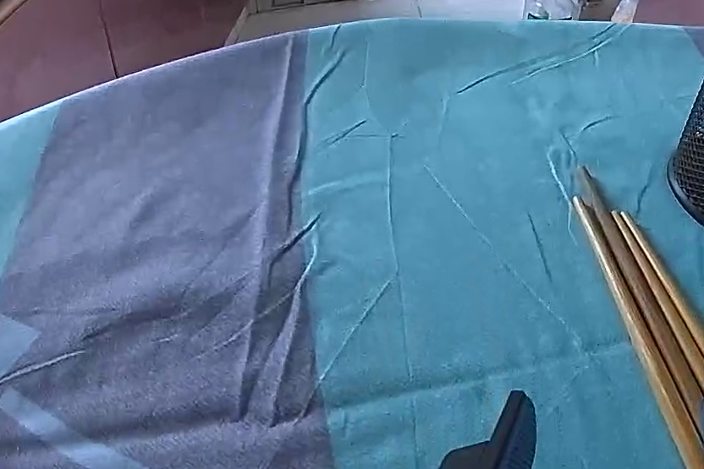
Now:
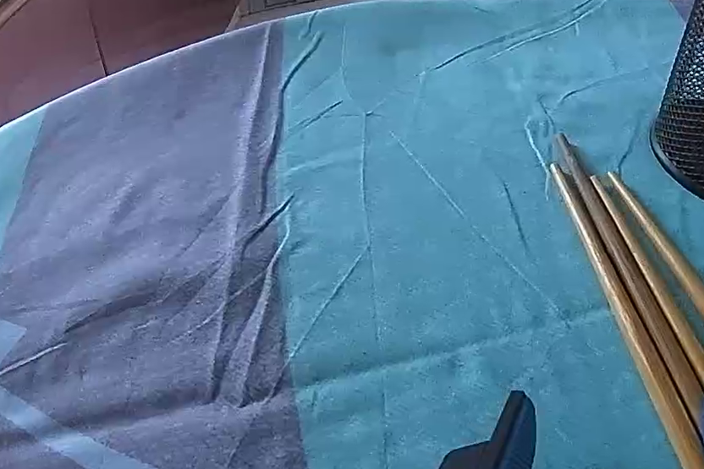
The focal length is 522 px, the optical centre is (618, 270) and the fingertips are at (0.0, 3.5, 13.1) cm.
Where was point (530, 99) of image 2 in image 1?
[551, 128]
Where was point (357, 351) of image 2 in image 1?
[387, 376]
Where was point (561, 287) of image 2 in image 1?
[585, 320]
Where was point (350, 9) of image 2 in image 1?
[372, 26]
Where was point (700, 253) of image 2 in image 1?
out of view
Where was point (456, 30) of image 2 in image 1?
[477, 54]
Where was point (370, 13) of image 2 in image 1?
[392, 31]
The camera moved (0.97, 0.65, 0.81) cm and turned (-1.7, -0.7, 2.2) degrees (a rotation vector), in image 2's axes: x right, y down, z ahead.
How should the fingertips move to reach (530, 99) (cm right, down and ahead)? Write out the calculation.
Match in image 1: (551, 128)
Lens distortion: too large to triangulate
Estimated depth ≈ 23.5 cm
Right of the camera ≈ -4.2 cm
Down from the camera ≈ -8.1 cm
From the fingertips = (right, down, depth) - fingertips = (-4.2, -8.1, 23.5) - (0.0, 3.5, 13.1) = (-4.2, -11.6, 10.4) cm
Between the fingers? no
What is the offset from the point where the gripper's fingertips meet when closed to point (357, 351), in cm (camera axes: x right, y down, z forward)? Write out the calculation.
Match in image 1: (387, 376)
Lens distortion: too large to triangulate
Estimated depth ≈ 13.7 cm
Right of the camera ≈ -7.6 cm
Down from the camera ≈ 2.4 cm
From the fingertips = (right, down, depth) - fingertips = (-7.6, 2.4, 13.7) - (0.0, 3.5, 13.1) = (-7.6, -1.1, 0.6) cm
Between the fingers? no
